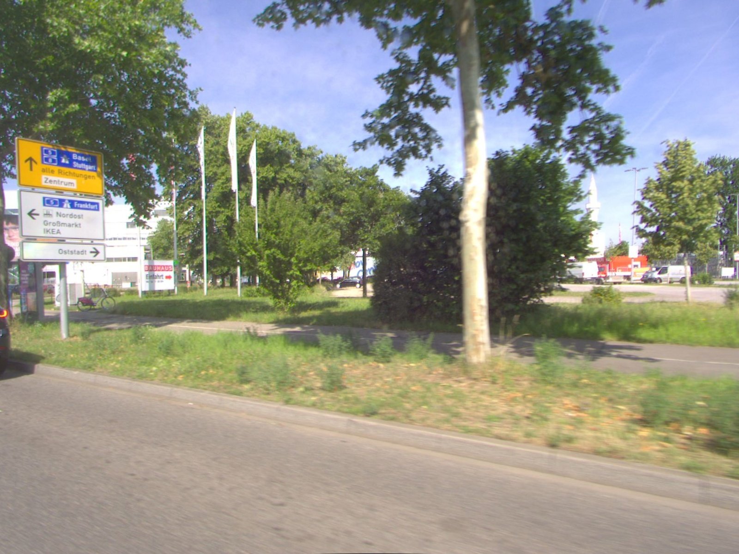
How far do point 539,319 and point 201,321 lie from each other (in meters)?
11.9

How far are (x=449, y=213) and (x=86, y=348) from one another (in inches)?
399

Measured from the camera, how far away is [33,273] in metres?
16.3

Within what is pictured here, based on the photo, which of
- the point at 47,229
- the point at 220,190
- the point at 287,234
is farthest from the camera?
the point at 220,190

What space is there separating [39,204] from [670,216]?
2101 cm

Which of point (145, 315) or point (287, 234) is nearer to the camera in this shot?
point (287, 234)

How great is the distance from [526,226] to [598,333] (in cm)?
323

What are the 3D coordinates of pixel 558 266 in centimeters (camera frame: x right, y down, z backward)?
(534, -28, -1278)

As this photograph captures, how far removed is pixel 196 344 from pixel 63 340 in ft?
13.0

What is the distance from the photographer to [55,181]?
38.6 ft

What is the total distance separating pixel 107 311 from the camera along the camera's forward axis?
71.0 ft

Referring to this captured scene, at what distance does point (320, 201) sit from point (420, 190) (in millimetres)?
12472

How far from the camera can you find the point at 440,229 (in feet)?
44.4

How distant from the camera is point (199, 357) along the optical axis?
7.58m

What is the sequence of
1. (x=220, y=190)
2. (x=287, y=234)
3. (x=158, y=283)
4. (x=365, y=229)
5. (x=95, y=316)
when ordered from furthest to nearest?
(x=220, y=190)
(x=158, y=283)
(x=365, y=229)
(x=95, y=316)
(x=287, y=234)

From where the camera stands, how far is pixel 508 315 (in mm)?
12867

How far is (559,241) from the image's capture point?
1311cm

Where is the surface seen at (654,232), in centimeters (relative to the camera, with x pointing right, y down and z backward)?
(1141, -170, -1815)

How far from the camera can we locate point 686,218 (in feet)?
56.3

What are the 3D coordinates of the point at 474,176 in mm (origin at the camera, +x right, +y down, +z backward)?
(1353, -1239, -5842)

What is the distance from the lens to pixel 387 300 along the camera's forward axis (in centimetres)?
1436

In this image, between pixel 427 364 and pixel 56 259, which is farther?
pixel 56 259

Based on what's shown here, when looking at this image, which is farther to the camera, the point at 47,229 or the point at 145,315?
the point at 145,315
